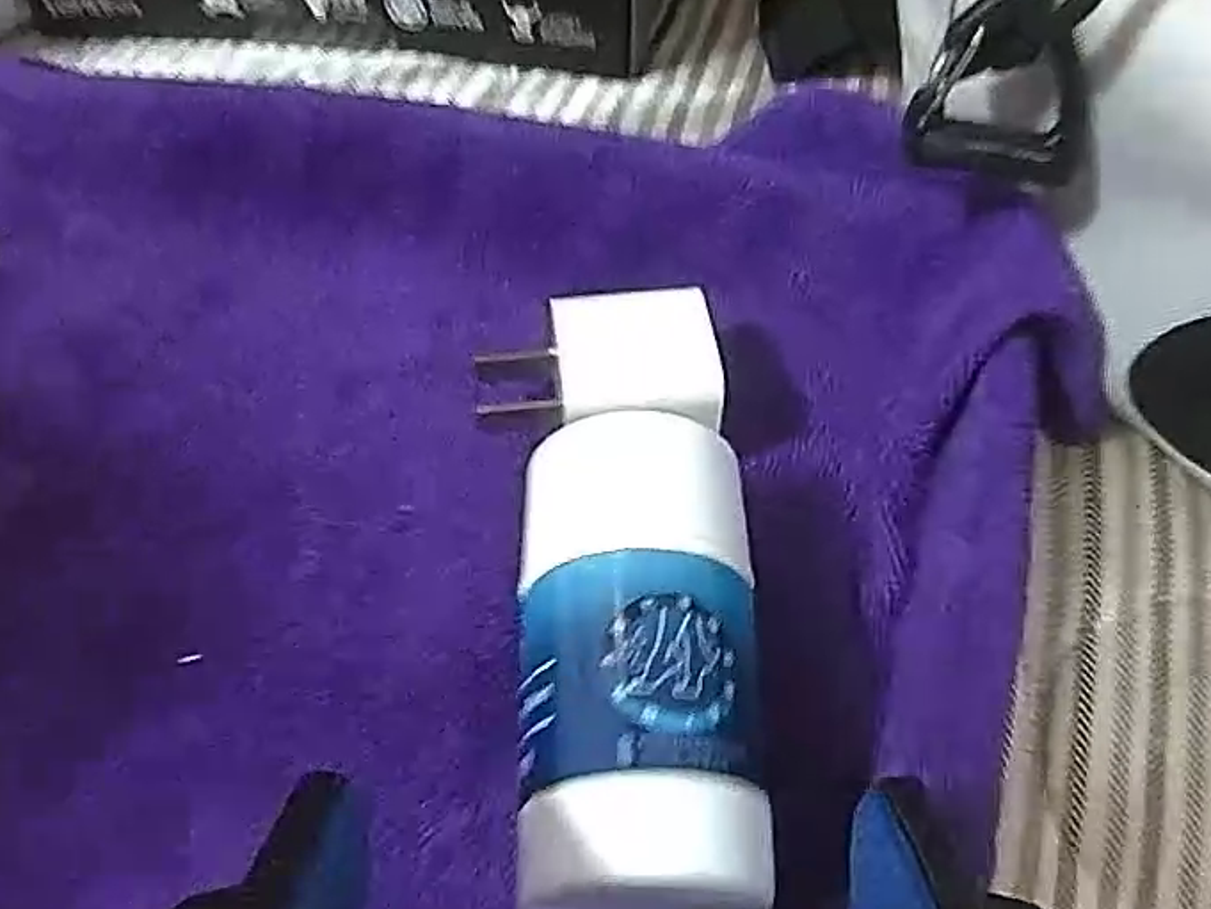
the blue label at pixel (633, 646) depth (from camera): 15.0 cm
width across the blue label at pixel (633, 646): 3.4 cm
